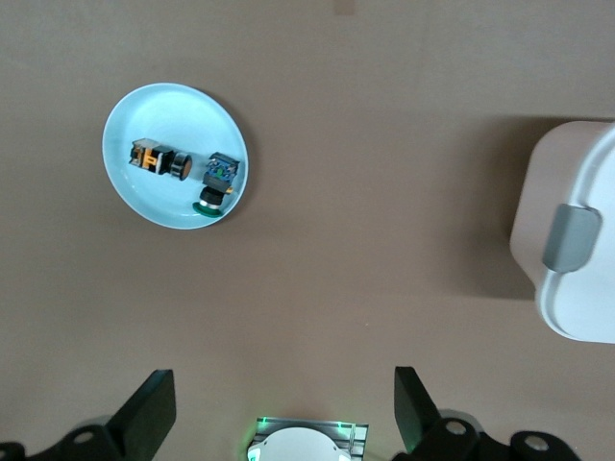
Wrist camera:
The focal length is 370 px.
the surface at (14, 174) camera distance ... 51 cm
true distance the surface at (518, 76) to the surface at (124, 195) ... 51 cm
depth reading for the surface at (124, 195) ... 49 cm
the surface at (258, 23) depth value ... 42 cm
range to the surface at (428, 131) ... 46 cm
